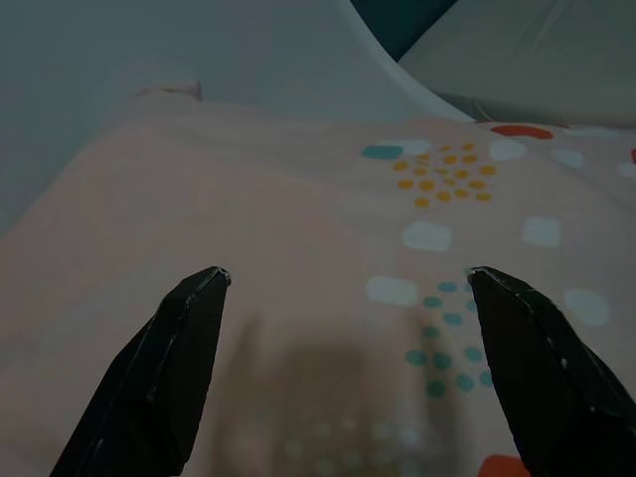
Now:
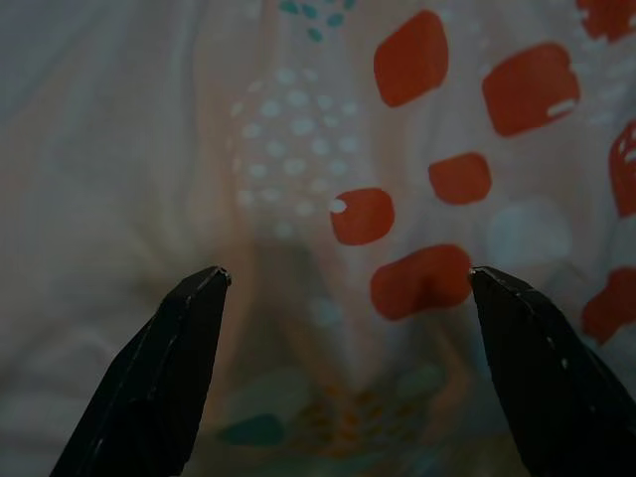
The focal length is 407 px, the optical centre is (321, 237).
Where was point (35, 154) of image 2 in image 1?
hidden
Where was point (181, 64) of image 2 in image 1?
hidden
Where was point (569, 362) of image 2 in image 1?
on the gripper
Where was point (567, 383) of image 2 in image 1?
on the gripper
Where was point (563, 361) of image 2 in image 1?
on the gripper
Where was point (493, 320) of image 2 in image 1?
on the gripper
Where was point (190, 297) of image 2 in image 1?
on the gripper
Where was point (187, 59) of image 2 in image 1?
hidden
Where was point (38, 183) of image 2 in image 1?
hidden
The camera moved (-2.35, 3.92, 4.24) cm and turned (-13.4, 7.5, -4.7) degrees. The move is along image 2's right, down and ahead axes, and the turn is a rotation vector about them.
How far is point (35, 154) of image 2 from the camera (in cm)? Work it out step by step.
Match in image 1: hidden, so can't triangulate
Depth ~ 15.2 cm
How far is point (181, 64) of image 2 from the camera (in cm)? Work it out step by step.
Match in image 1: hidden, so can't triangulate
Depth ~ 16.3 cm
